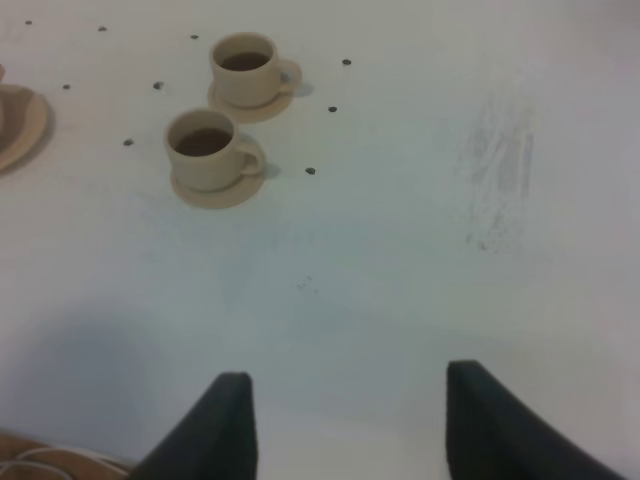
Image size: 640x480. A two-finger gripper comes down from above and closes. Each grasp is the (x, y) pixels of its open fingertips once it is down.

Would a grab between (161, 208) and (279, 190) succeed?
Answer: No

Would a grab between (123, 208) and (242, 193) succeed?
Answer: No

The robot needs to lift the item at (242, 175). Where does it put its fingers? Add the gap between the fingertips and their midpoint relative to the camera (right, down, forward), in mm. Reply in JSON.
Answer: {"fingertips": [[160, 177], [268, 150]], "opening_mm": 85, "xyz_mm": [-80, -62, 467]}

